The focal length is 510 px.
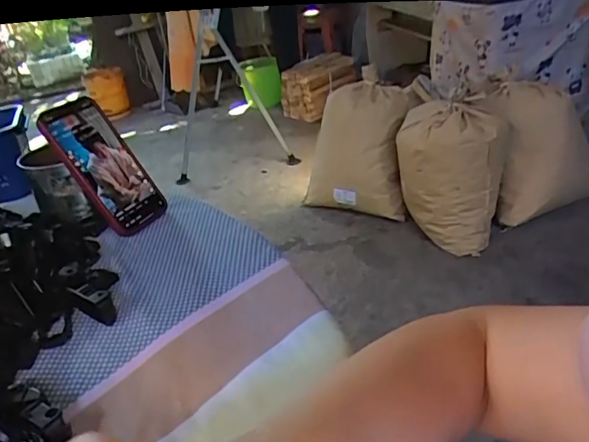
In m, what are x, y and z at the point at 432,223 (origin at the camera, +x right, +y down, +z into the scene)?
(0.514, 0.009, 1.890)

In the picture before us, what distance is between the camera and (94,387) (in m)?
0.38

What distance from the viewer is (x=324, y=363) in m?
0.37

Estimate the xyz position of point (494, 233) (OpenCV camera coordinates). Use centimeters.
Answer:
(75.4, 4.6, 190.9)

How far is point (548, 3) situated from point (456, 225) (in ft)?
3.24

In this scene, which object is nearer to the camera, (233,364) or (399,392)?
(399,392)

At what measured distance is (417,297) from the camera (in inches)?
69.12

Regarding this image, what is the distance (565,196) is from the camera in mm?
2050

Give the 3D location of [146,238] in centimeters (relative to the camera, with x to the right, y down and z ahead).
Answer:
(-16.9, 2.0, 57.7)

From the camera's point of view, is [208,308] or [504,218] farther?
[504,218]

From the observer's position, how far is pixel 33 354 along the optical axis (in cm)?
41.6

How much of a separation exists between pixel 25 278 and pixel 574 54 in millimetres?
2390

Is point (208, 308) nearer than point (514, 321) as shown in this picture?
No

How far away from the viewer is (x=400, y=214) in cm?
211.8

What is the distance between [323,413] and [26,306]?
301mm

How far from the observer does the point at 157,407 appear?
352 millimetres

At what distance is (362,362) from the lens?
0.31m

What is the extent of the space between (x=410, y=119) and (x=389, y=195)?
31.4 cm

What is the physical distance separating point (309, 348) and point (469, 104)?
1552 millimetres

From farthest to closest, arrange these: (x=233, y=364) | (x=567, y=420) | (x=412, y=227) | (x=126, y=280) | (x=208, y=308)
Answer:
(x=412, y=227)
(x=126, y=280)
(x=208, y=308)
(x=233, y=364)
(x=567, y=420)

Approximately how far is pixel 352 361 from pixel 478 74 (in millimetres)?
1963

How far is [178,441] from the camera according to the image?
325 mm

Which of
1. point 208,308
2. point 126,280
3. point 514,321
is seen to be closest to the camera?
point 514,321
